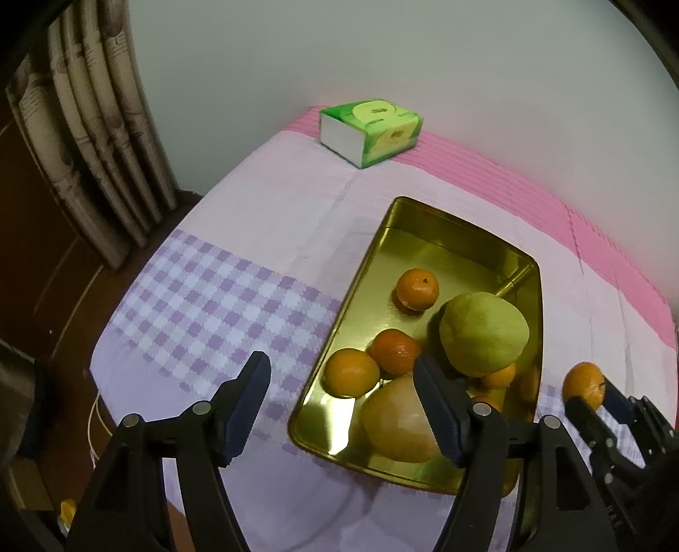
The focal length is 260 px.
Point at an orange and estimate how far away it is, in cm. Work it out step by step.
Pixel: (394, 351)
Edges: (384, 369), (405, 333)
Size in pixels = √((405 - 384)² + (369 - 333)²) = 42 px
True size ≈ 3.0 cm
Distance = focal length × true size / size in pixels = 260 × 3.0 / 42 = 18.6 cm
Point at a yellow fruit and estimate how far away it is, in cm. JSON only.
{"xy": [350, 374], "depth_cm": 16.8}
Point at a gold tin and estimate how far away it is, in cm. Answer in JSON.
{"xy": [416, 234], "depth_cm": 27.1}
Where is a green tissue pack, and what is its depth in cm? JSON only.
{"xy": [368, 131], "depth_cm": 28.2}
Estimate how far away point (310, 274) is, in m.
0.241
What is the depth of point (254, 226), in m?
0.264
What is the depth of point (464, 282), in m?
0.252
